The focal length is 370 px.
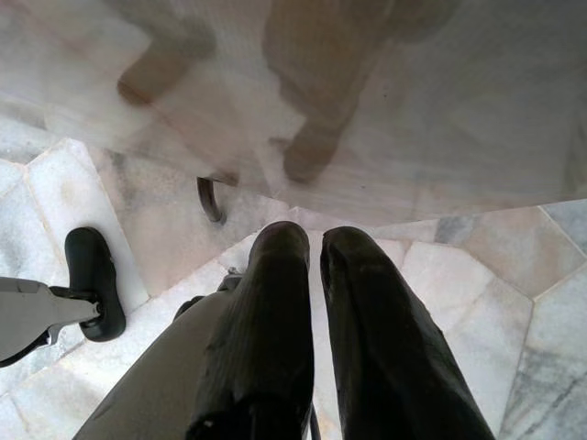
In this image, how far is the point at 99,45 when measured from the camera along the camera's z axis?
0.088 meters

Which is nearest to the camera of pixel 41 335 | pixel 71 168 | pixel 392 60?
pixel 392 60

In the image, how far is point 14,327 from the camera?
1.273 feet

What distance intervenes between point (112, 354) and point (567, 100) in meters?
0.725

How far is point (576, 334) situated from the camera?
652mm

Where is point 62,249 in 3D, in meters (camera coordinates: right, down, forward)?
(-0.395, 0.062, 0.634)

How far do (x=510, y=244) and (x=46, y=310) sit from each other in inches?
28.08

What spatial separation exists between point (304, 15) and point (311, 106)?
3.5 cm

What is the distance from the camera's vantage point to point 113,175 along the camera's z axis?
62.3 centimetres

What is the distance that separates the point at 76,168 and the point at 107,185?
0.198 feet

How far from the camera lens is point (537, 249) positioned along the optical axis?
645mm

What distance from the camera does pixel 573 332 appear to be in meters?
0.652

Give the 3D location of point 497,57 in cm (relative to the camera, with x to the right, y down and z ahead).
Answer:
(3.4, -2.6, 6.1)

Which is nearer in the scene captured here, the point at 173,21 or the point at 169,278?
the point at 173,21

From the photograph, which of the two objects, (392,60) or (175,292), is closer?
(392,60)

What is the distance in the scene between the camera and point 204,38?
74mm

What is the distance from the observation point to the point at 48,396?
2.107 feet

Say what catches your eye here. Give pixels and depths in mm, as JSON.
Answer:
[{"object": "pale tiled floor", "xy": [459, 275], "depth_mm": 649}]
